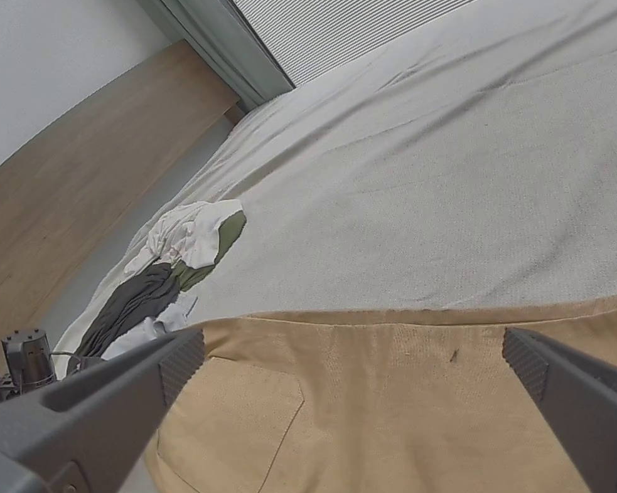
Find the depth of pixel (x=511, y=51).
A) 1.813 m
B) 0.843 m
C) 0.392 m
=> C) 0.392 m
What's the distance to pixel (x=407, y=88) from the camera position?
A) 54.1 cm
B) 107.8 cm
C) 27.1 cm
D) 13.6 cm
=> A) 54.1 cm
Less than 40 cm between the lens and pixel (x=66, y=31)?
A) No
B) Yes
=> A) No
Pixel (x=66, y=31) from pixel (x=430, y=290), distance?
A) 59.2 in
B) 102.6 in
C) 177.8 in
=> A) 59.2 in
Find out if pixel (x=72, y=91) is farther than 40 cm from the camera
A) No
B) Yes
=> B) Yes
